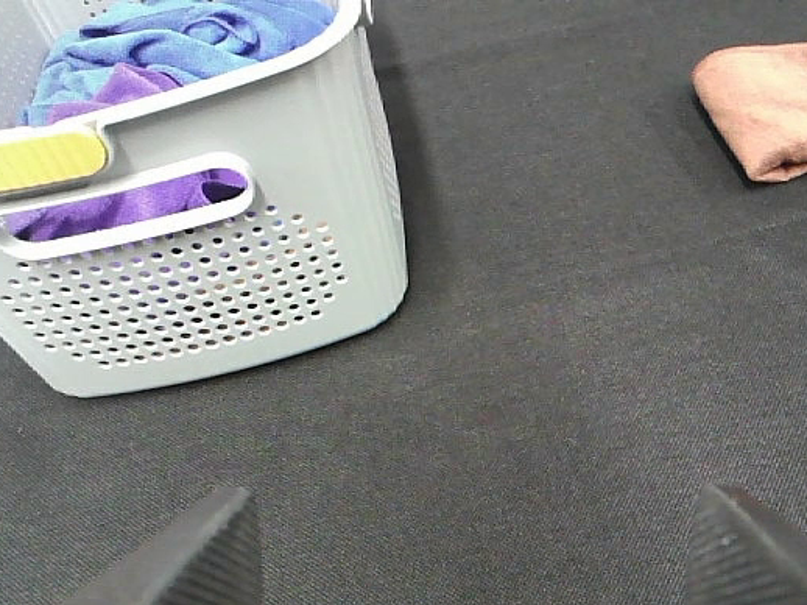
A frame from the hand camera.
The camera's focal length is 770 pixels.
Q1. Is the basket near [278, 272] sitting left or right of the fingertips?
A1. left

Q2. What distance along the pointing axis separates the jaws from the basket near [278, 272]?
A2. Roughly 11.6 inches ahead of the tips.

